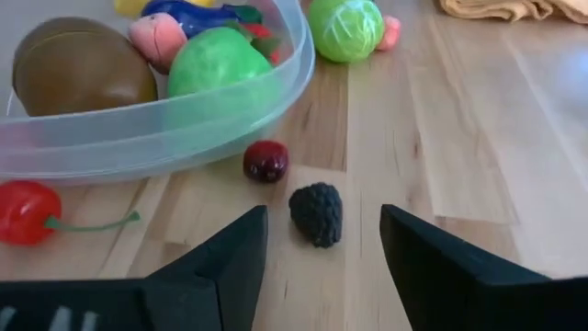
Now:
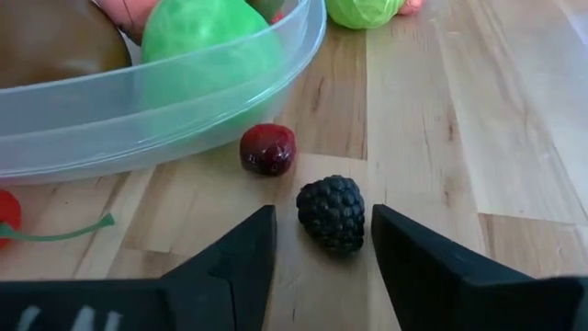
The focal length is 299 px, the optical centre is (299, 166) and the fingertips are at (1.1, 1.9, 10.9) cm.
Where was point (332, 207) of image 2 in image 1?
[317, 207]
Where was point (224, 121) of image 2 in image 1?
[235, 139]
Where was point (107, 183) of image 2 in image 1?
[131, 186]
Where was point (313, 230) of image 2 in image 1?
[302, 225]
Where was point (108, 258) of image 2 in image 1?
[134, 247]
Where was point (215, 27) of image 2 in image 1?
[230, 67]
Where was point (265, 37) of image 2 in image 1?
[268, 77]
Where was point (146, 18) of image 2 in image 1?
[174, 56]
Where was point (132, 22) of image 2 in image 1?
[160, 57]
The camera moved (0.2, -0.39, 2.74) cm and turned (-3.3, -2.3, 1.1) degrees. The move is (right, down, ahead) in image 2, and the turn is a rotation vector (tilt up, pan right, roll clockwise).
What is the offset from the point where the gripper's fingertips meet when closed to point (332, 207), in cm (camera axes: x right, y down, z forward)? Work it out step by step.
Match in image 1: (317, 207)
Lens distortion: small
Corrected for the turn = (317, 207) rotated by (3.3, 2.3, -1.1) degrees = (330, 189)
Shift in y = 189 − 207 = -18 px
Pixels from centre = 189 − 166 = 23 px
Depth = (focal length × move down − pixels from centre × move ahead) ÷ shift = (299 × (-0.39) − 23 × 2.74) ÷ (-18) = (-116.61 − 63.02) ÷ (-18) = -179.63 ÷ (-18) = 10.0 cm
Right of the camera = (x − centre x) × depth ÷ focal length = (332 − 299) × 10.0 ÷ 299 = 1.1 cm
Down from the camera = (y − centre y) × depth ÷ focal length = (207 − 166) × 10.0 ÷ 299 = 1.4 cm
Offset = (right, down, depth) − fingertips = (1.1, 1.4, 10.0) − (1.1, 1.9, 10.9) = (0.0, -0.5, -0.9) cm
Between the fingers? yes
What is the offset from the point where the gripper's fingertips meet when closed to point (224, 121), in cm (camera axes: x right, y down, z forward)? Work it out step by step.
Match in image 1: (235, 139)
Lens distortion: small
Corrected for the turn = (235, 139) rotated by (3.3, 2.3, -1.1) degrees = (246, 123)
Shift in x = 246 − 224 = 22 px
Pixels from centre = 246 − 299 = -53 px
Depth = (focal length × move right − pixels from centre × move ahead) ÷ shift = (299 × 0.2 − (-53) × 2.74) ÷ 22 = (59.8 − (-145.22)) ÷ 22 = 205.02 ÷ 22 = 9.3 cm
Right of the camera = (x − centre x) × depth ÷ focal length = (224 − 299) × 9.3 ÷ 299 = -2.3 cm
Down from the camera = (y − centre y) × depth ÷ focal length = (121 − 166) × 9.3 ÷ 299 = -1.4 cm
Offset = (right, down, depth) − fingertips = (-2.3, -1.4, 9.3) − (1.1, 1.9, 10.9) = (-3.4, -3.3, -1.6) cm
Between the fingers? no
